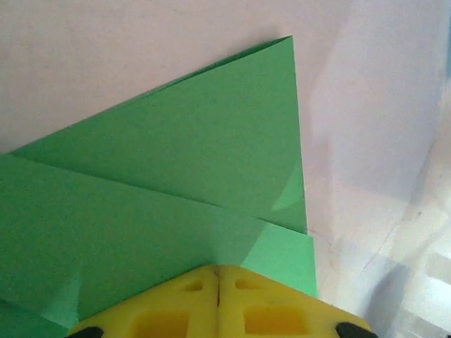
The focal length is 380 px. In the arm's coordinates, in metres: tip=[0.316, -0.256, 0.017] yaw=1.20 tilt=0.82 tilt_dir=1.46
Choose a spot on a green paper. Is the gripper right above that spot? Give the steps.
Green paper: pixel (210, 137)
Where the gripper would land: (212, 281)
Gap right in the image ≈ -0.001 m
Gap up in the image ≈ 0.038 m
Image right, in the arm's axes = (cos(yaw), sin(yaw)) = (cos(1.20), sin(1.20)) = (0.362, 0.932)
Image up, in the arm's axes = (-sin(yaw), cos(yaw)) = (-0.932, 0.362)
Move = gap right × image right + gap up × image up = -0.001 × (0.362, 0.932) + 0.038 × (-0.932, 0.362) = (-0.036, 0.013) m
New position = tip + move = (0.316, -0.256) + (-0.036, 0.013) = (0.280, -0.243) m
Length of the move = √((-0.036)² + 0.013²) = 0.038 m
Lined up (within 0.02 m)? 0.038 ≥ 0.02, so no
